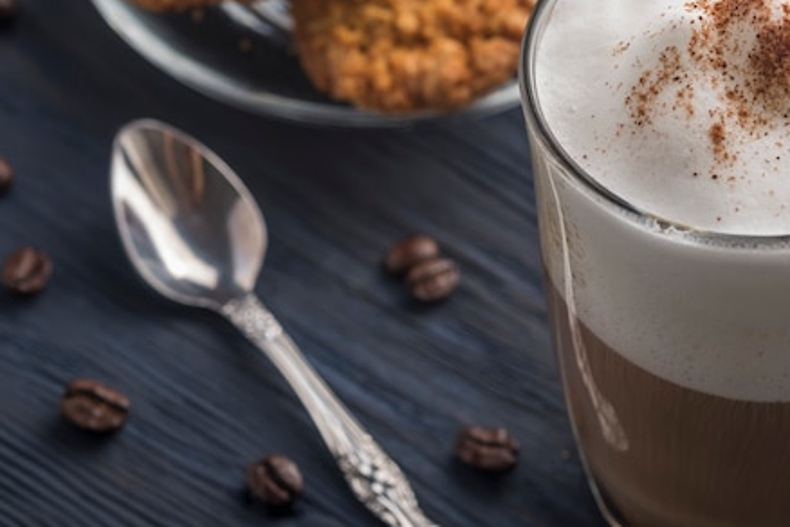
Operator: At what distance from the camera does the spoon bowl located at (184, 217) appear?
Robot: 48.9 centimeters
Operator: The roasted coffee bean located at (94, 406) further away than the layered coffee drink? Yes or no?
Robot: Yes
Operator: What's the z-distance of the glass rim from the camera?
Robot: 34.4 centimeters
